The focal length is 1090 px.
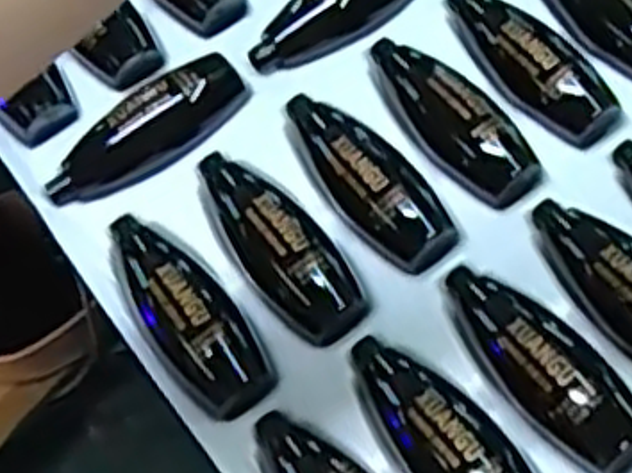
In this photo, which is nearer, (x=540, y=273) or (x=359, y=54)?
(x=540, y=273)

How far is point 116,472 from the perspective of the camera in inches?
52.75

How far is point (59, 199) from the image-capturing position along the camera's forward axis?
50.7 cm

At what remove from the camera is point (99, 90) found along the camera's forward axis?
535 mm

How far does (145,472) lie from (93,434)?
77 mm

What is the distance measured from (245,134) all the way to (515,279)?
0.14 m

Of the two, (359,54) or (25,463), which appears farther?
(25,463)

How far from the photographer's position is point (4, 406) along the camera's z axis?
1178 mm

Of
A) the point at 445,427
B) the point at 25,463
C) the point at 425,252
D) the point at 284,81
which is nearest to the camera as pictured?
the point at 445,427

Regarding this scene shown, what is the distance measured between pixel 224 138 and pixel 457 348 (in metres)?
0.15

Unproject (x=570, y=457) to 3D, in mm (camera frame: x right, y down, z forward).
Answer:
(100, 87, 437)

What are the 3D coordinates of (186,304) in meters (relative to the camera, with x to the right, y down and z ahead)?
(-0.054, 0.028, 0.462)

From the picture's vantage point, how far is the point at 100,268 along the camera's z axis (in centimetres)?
49.7

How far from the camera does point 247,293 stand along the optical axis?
1.587ft

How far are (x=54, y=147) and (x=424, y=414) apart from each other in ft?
0.74

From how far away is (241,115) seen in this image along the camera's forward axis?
1.702 ft

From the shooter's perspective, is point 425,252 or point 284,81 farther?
point 284,81

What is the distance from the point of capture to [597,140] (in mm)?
500

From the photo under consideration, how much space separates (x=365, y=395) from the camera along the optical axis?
461 millimetres

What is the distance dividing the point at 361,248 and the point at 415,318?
1.63 inches

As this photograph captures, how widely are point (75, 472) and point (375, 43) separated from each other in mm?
940

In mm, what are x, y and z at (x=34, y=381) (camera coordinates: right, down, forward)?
(-302, 154, 1198)

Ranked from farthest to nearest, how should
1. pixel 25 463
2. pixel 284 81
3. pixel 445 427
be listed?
pixel 25 463, pixel 284 81, pixel 445 427
